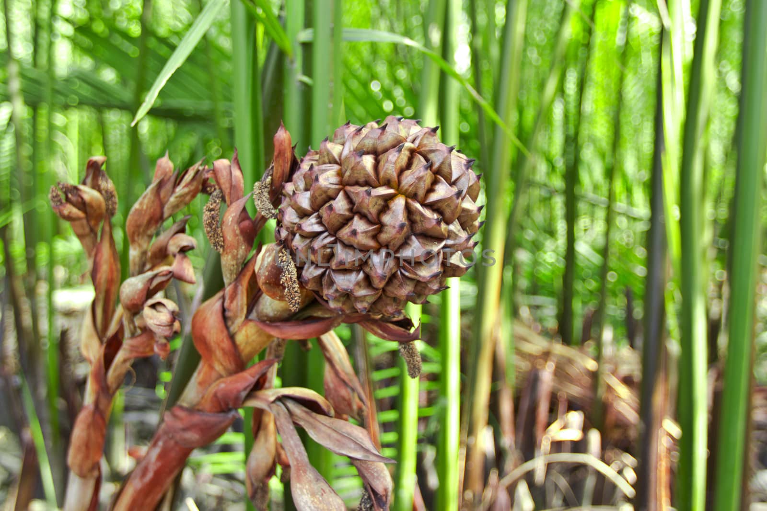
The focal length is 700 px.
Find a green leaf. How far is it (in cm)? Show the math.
Location: (432, 56)
Opposite edges: (307, 28), (528, 153)
Size in the image = √((528 − 307)² + (153 − 28)²) = 254 px
True size ≈ 37.3 cm
Depth = focal length × true size / size in the image = 700 × 37.3 / 254 = 102.8 cm
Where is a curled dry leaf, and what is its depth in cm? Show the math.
Location: (160, 207)
Opposite edges: (131, 274), (200, 162)
Size in the image = √((200 − 131)² + (274 − 162)²) = 132 px
True size ≈ 18.9 cm
Depth = focal length × true size / size in the image = 700 × 18.9 / 132 = 100.2 cm
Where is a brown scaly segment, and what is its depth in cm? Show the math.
Location: (379, 216)
Opposite edges: (298, 277), (462, 154)
Size in the image = √((462 − 298)² + (277 − 154)²) = 205 px
True size ≈ 22.9 cm
Depth = focal length × true size / size in the image = 700 × 22.9 / 205 = 78.2 cm
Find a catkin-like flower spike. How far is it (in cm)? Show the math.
Location: (289, 280)
Opposite edges: (283, 248), (295, 311)
Size in the image = √((295 − 283)² + (311 − 248)²) = 64 px
True size ≈ 7.3 cm
Depth = focal length × true size / size in the image = 700 × 7.3 / 64 = 79.8 cm
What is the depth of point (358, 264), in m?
0.77
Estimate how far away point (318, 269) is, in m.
0.78
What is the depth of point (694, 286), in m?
1.13
